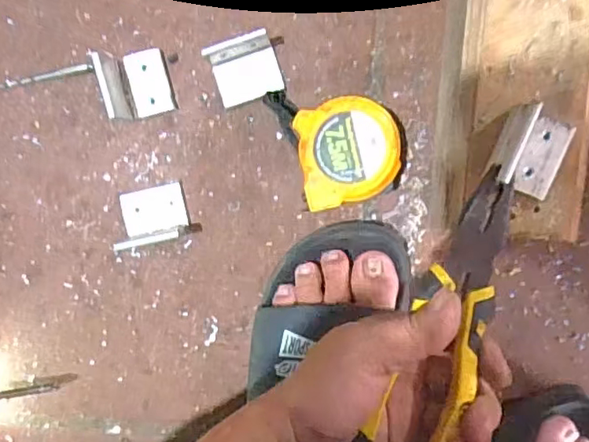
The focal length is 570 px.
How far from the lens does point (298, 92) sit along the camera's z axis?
1.382 ft

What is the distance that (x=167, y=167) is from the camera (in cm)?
43.0

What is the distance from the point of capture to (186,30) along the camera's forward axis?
1.372 feet

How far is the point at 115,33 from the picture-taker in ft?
1.37

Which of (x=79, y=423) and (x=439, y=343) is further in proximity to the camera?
(x=79, y=423)

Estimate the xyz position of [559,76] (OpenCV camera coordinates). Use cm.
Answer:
(15.4, -8.4, 33.4)

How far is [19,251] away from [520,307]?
15.07 inches

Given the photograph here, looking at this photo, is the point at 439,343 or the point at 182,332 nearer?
the point at 439,343

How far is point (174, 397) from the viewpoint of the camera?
0.45m

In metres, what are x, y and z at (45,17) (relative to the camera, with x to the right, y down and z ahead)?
(-0.184, -0.150, 0.422)

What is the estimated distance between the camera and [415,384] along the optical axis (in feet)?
1.10

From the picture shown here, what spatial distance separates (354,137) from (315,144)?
2.6cm

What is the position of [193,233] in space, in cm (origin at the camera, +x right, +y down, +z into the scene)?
(-7.6, 0.9, 43.3)

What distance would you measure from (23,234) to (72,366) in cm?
10.9

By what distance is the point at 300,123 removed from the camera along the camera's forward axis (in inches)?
15.15

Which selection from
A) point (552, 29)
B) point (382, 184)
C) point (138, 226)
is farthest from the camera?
point (138, 226)

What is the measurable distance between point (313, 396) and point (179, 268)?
18.0 cm

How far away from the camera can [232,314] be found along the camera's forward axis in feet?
1.43

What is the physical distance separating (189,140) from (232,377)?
0.604 feet

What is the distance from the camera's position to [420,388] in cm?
33.7

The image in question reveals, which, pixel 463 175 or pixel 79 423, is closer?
pixel 463 175

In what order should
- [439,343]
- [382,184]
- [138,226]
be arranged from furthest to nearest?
[138,226]
[382,184]
[439,343]

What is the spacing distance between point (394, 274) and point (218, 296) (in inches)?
5.32
